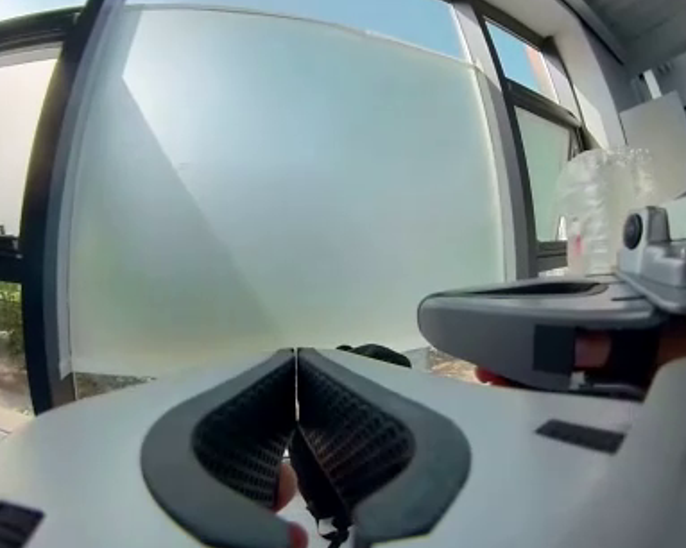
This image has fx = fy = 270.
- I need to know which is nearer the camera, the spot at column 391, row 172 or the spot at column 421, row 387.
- The spot at column 421, row 387, it seems.
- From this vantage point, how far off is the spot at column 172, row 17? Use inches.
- 21.3 inches from the camera.
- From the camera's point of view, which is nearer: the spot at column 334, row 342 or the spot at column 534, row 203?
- It's the spot at column 334, row 342.
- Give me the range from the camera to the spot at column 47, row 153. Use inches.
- The spot at column 47, row 153 sits about 15.3 inches away.
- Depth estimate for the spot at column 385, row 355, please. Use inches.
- Depth: 25.7 inches.
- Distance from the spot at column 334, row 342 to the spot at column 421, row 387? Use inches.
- Approximately 31.2 inches.
